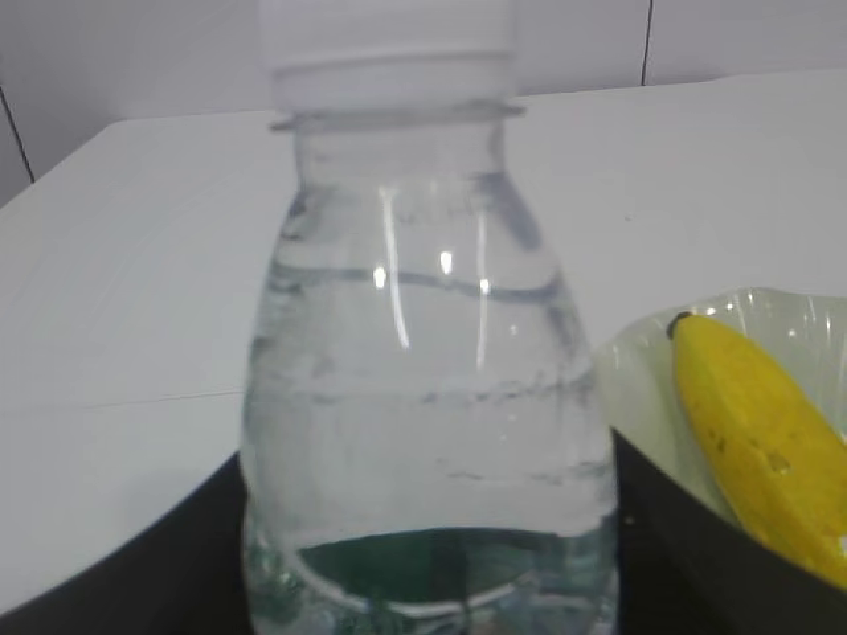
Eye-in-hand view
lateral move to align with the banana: 10.5 centimetres right
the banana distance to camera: 20.0 centimetres
